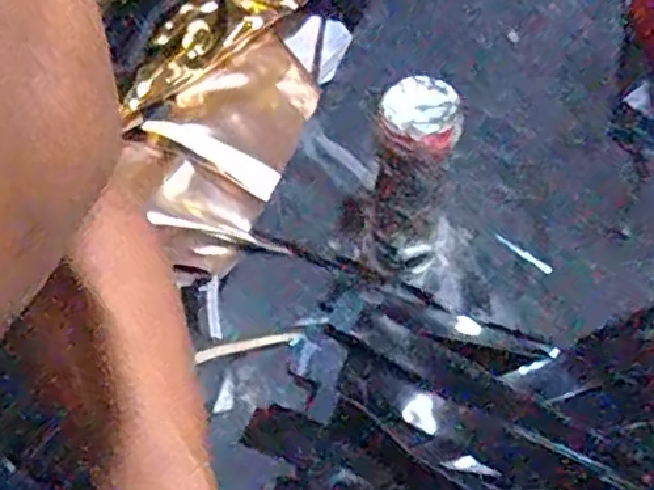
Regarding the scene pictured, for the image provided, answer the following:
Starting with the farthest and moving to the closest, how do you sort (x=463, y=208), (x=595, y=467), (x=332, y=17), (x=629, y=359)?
(x=332, y=17) → (x=463, y=208) → (x=629, y=359) → (x=595, y=467)

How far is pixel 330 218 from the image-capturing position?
588mm

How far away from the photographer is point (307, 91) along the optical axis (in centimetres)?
68.4

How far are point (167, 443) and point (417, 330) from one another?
23.0cm

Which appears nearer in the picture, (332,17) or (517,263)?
(517,263)

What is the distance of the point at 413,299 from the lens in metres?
0.556

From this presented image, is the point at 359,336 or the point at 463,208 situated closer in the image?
the point at 359,336

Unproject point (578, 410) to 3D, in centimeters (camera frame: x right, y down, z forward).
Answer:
(16.7, 11.0, 50.8)

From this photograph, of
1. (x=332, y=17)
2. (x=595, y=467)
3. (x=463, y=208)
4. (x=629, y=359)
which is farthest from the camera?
(x=332, y=17)

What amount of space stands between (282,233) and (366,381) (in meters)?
0.132

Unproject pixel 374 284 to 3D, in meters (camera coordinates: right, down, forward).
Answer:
(0.034, 0.029, 0.557)

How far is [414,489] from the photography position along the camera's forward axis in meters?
0.483

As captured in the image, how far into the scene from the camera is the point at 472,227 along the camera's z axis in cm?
59.3

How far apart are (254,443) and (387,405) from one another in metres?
0.091

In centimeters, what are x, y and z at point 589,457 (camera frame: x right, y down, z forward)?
(16.6, 13.5, 48.7)

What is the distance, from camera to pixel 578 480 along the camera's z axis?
479mm

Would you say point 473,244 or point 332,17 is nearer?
point 473,244

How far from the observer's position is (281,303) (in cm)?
56.1

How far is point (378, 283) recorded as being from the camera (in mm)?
557

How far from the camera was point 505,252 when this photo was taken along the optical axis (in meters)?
0.588

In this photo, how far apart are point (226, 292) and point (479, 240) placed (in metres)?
0.196

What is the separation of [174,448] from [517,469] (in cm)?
23.8

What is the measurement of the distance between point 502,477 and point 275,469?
14.4 cm
